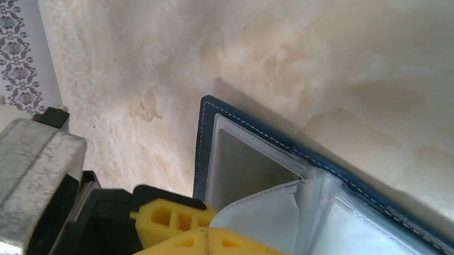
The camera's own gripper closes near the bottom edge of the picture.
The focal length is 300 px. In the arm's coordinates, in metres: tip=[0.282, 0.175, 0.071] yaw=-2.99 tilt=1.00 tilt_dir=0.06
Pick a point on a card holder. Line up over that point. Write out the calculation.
Card holder: at (280, 194)
Going straight down, the gripper lands at: (326, 187)
Error right in the picture ≈ -0.014 m
Error up in the picture ≈ -0.007 m
Picture right, in the arm's axes = (cos(yaw), sin(yaw)) = (cos(-2.99), sin(-2.99)) = (-0.989, -0.151)
Picture up, in the arm's axes = (-sin(yaw), cos(yaw)) = (0.151, -0.989)
Move = error right × picture right + error up × picture up = -0.014 × (-0.989, -0.151) + (-0.007) × (0.151, -0.989) = (0.013, 0.009) m
Target = tip + move = (0.282, 0.175) + (0.013, 0.009) = (0.295, 0.184) m
Length of the move = √(0.013² + 0.009²) = 0.016 m
Lined up before moving (within 0.02 m)? 0.016 < 0.02, so yes
